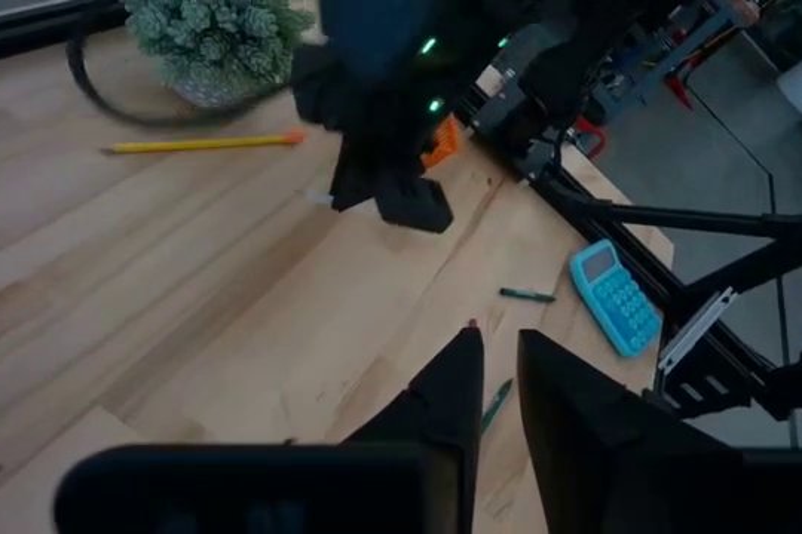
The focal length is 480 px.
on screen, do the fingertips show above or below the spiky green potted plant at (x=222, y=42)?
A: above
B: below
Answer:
B
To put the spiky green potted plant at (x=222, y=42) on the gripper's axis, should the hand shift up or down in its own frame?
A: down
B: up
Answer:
B
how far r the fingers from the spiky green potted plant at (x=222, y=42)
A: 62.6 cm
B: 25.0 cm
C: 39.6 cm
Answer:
C
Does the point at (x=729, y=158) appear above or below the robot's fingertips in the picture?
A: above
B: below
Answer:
A
